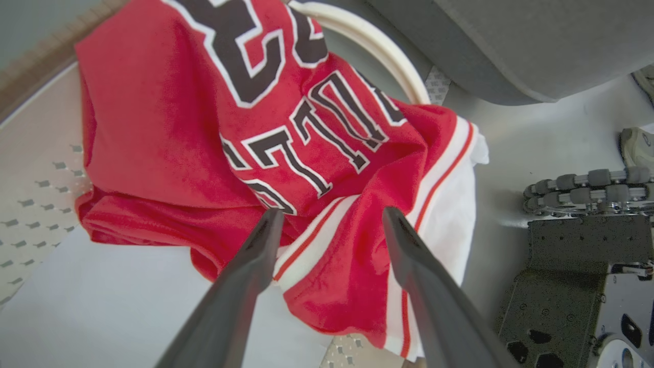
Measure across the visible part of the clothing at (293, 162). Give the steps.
Actual span ≈ 21.8 cm
Edges: (82, 78), (471, 234)
Apparent span = sqrt((471 - 82)^2 + (234 - 78)^2) = 419 px
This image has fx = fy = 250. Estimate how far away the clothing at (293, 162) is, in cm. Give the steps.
Depth = focal length * actual span / apparent span = 250 * 21.8 / 419 = 13.0 cm
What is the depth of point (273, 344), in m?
0.196
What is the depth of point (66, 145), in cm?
12.7
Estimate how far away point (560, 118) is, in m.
0.494
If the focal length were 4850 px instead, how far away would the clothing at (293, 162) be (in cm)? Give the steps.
Depth = focal length * actual span / apparent span = 4850 * 21.8 / 419 = 252.3 cm
